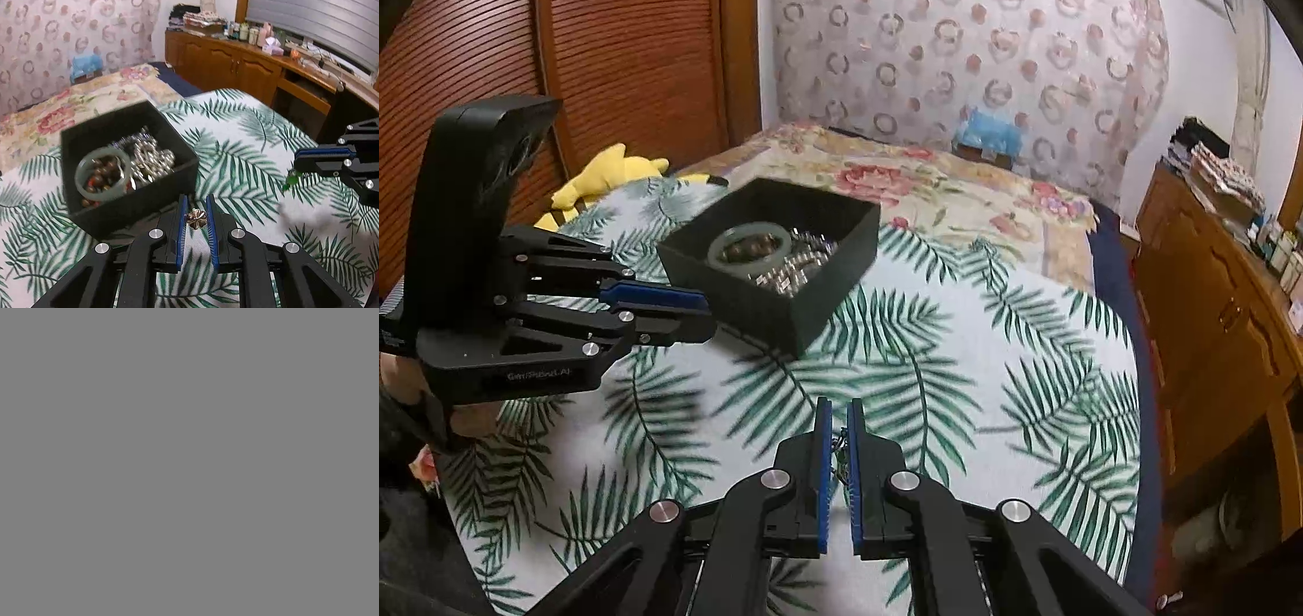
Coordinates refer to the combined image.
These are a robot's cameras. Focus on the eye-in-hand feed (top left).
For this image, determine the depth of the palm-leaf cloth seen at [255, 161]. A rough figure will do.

About 9 inches

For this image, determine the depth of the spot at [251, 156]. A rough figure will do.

About 10 inches

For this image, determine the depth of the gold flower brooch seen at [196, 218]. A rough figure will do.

About 5 inches

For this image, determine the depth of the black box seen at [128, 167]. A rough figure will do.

About 7 inches

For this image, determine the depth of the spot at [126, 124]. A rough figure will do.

About 9 inches

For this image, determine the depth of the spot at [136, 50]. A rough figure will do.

About 67 inches

